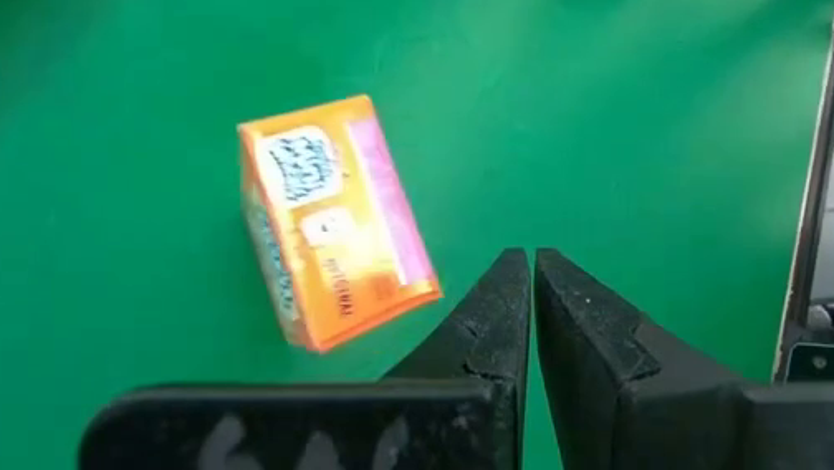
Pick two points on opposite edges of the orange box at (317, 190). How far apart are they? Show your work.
Real size ~ 6.7 cm
Endpoints: (289, 115), (368, 328)
Size in pixels = sqrt((368 - 289)**2 + (328 - 115)**2) = 227 px
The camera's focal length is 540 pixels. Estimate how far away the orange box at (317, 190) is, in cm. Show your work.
Distance from the camera = focal length * real size / size in pixels = 540 * 6.7 / 227 = 15.9 cm
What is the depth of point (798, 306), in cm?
40.0
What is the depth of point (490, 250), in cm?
31.0
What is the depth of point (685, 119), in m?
0.398
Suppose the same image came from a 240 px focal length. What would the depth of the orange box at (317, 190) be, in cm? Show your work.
Distance from the camera = focal length * real size / size in pixels = 240 * 6.7 / 227 = 7.1 cm
